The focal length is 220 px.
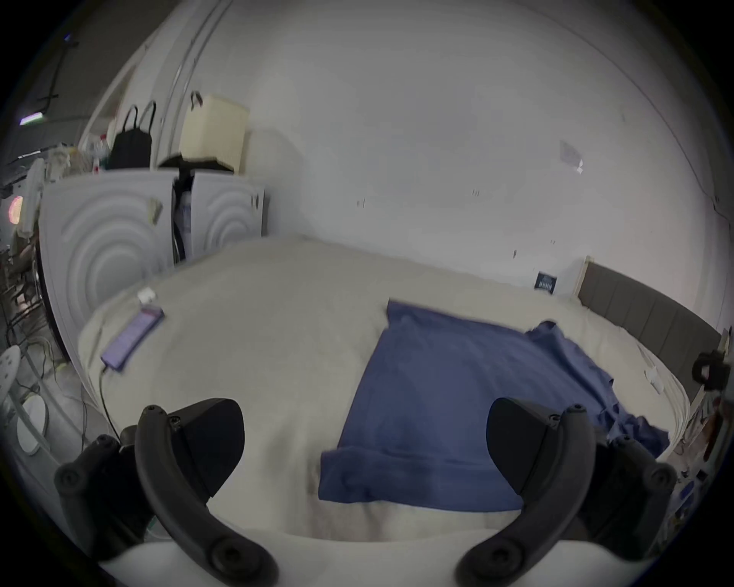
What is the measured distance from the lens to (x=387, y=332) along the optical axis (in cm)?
41.3

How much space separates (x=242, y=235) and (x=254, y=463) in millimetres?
1180

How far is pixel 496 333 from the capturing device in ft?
1.41

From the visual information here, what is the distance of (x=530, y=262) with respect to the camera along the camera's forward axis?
1125 millimetres

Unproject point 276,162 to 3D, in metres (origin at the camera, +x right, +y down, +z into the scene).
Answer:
(-0.597, -0.875, 1.188)

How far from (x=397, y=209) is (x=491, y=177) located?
60.2 cm

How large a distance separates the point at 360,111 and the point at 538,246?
1374 millimetres

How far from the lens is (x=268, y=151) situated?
1168 mm

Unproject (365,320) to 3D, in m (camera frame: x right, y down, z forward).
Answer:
(-0.004, 0.053, 0.446)

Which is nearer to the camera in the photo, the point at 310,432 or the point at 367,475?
the point at 367,475

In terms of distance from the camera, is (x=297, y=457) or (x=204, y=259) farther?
(x=204, y=259)

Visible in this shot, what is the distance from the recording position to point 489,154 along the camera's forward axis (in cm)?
96.0

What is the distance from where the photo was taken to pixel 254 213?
1.11 meters

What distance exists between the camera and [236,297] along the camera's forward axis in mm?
439

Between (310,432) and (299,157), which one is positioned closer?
(310,432)

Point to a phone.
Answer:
(132,339)

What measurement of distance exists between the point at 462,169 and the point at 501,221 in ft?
1.24

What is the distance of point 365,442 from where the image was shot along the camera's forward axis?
20.1 cm
